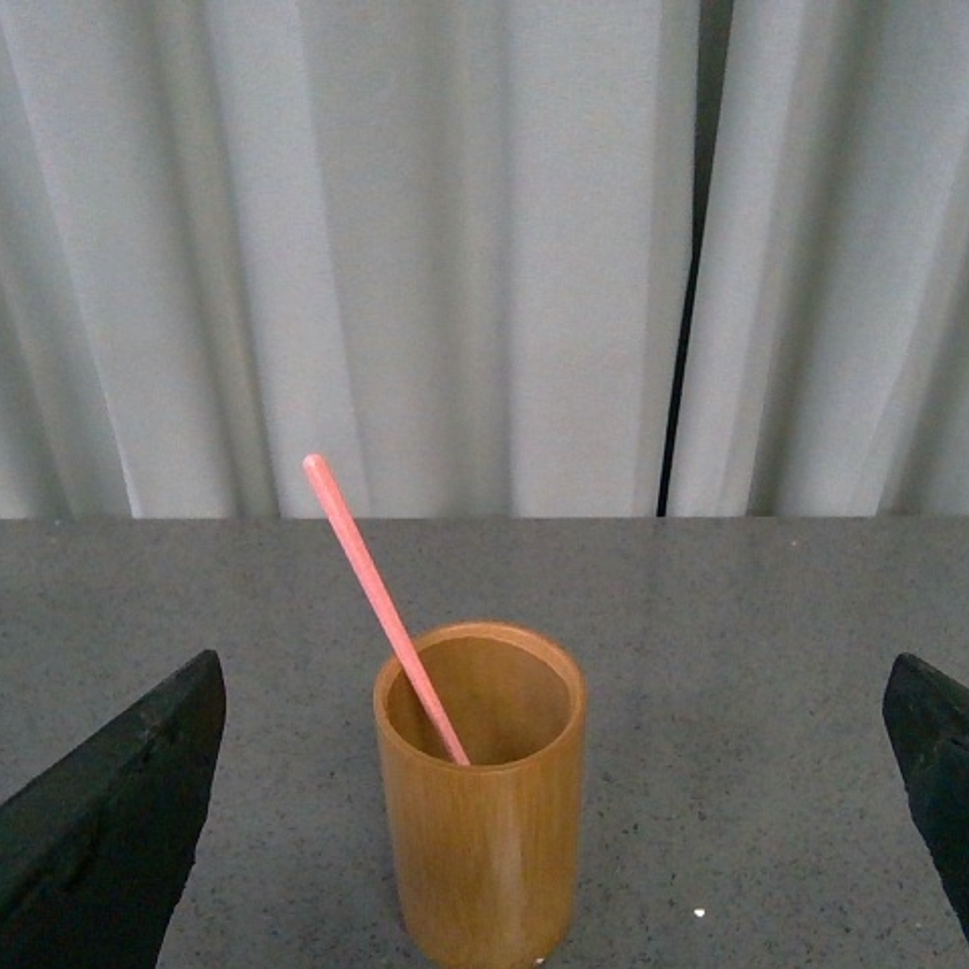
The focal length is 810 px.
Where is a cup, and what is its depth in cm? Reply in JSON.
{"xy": [483, 832], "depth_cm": 29.1}
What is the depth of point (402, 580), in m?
0.598
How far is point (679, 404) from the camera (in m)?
0.645
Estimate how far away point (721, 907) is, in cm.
36.8
